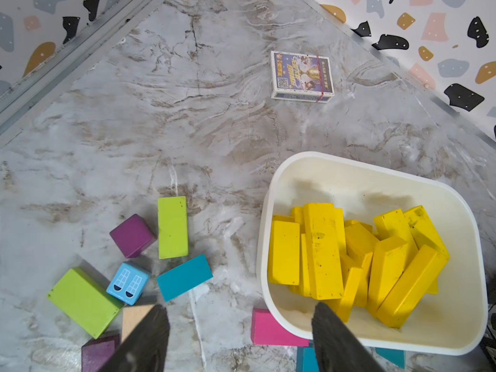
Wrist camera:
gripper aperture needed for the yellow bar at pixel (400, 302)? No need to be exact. It's about 30 mm across.
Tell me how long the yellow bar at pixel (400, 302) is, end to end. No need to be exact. close to 93 mm
